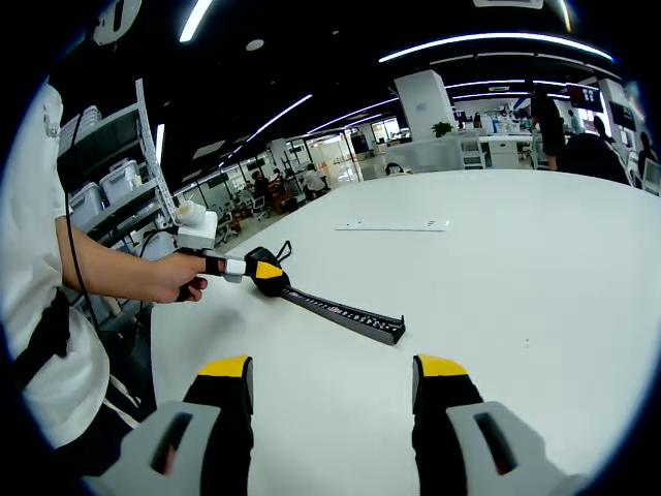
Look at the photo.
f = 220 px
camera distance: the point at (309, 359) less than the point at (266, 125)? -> yes
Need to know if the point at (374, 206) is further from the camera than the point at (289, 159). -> no
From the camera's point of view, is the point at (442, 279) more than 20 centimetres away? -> yes
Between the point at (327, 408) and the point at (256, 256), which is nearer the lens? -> point at (327, 408)
